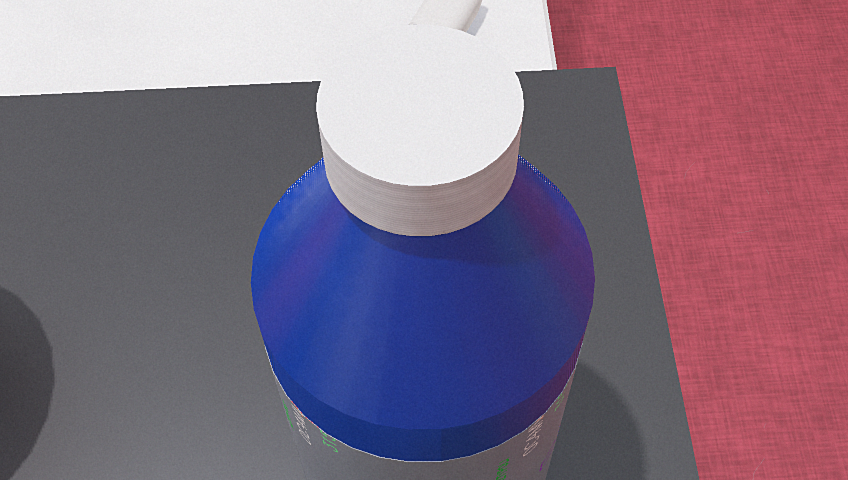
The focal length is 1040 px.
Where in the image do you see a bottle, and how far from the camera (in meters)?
[422, 273], 0.161 meters

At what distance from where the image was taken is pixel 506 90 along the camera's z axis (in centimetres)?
15.2

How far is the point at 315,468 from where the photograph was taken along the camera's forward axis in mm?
219

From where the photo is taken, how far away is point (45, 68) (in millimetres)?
364

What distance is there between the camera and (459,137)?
147 millimetres

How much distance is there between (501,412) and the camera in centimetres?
17.6

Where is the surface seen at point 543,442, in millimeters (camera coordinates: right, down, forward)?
(24, 41, 210)

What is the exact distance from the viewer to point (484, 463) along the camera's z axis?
19.4cm

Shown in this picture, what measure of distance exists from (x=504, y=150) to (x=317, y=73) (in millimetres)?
226

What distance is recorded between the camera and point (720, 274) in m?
1.015

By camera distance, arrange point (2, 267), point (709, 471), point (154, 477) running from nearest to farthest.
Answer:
point (154, 477)
point (2, 267)
point (709, 471)

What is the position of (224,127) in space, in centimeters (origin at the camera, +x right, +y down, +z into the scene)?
(-6.6, -3.7, 34.7)

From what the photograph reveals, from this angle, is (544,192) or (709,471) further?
(709,471)

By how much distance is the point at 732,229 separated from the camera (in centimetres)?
104.3

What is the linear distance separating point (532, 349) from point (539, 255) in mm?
16

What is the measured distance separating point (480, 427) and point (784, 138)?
1006mm

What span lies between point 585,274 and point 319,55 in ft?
0.670

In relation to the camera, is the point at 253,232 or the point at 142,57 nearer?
the point at 253,232
